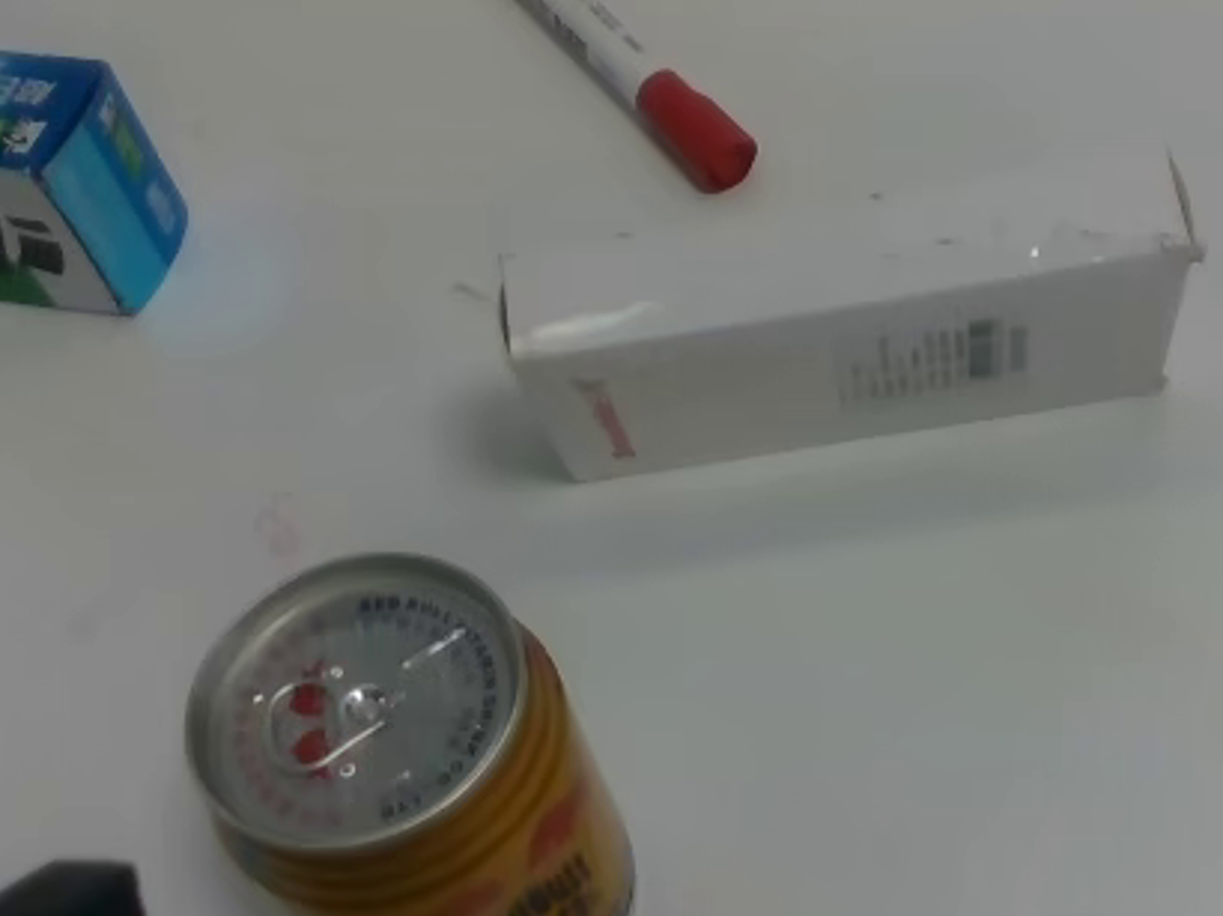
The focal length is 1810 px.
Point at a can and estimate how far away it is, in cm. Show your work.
Pixel: (413, 795)
Edge pixels: (292, 914), (557, 670)
Span in pixels = √((557 − 292)² + (914 − 670)²) = 360 px
Real span ≈ 6.2 cm
Distance from the camera = focal length × real span / span in pixels = 1810 × 6.2 / 360 = 31.2 cm
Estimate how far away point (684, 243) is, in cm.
40.1
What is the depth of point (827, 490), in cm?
45.8
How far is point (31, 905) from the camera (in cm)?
10.8
